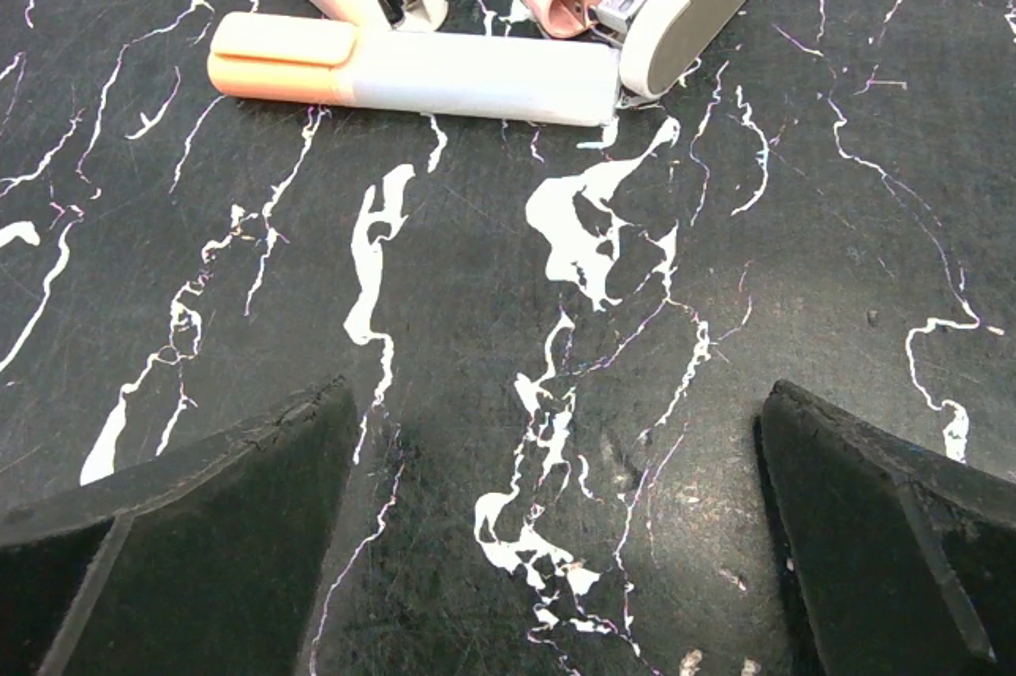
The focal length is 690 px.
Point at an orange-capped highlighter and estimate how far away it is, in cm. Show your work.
Pixel: (299, 60)
Edges: (210, 52), (617, 87)
Size in the image = √((617 − 210)² + (87 − 52)²) = 409 px
Real size ≈ 11.4 cm
Distance from the camera = focal length × real size / size in the image = 690 × 11.4 / 409 = 19.2 cm
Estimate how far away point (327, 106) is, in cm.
19.8
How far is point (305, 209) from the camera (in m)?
0.186
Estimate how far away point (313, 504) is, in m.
0.122
